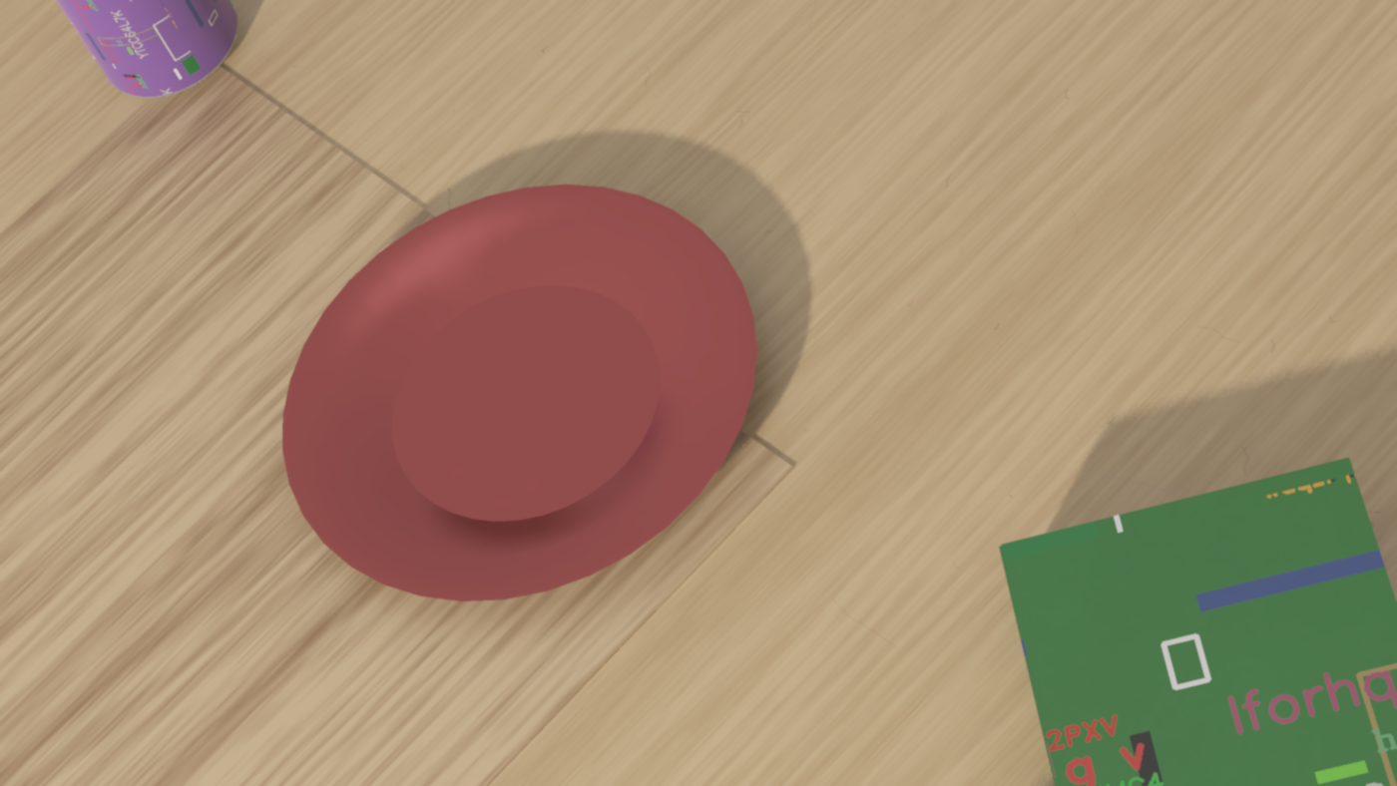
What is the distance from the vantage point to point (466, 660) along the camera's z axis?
1074mm

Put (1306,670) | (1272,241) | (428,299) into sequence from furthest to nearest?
(428,299), (1272,241), (1306,670)

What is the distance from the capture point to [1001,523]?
105.1 cm

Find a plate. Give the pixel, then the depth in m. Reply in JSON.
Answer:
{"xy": [519, 392], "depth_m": 1.133}

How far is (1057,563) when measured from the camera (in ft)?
3.27

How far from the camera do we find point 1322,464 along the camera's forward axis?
0.99 metres

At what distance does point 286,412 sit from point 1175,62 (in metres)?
0.39

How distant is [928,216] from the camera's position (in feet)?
3.73

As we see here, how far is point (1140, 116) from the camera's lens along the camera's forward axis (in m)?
1.14

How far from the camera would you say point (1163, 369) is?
3.509 ft

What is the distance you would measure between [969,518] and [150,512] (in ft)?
1.11

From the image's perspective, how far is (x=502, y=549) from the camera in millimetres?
1085

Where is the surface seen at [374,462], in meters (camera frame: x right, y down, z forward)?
(-0.129, 0.028, 1.127)

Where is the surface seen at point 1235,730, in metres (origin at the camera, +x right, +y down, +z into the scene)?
(0.179, 0.112, 0.945)

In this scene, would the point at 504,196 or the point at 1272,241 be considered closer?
the point at 1272,241

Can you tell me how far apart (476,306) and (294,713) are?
18.8 cm

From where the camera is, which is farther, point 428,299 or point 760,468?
point 428,299

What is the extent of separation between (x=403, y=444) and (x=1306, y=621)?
1.218ft
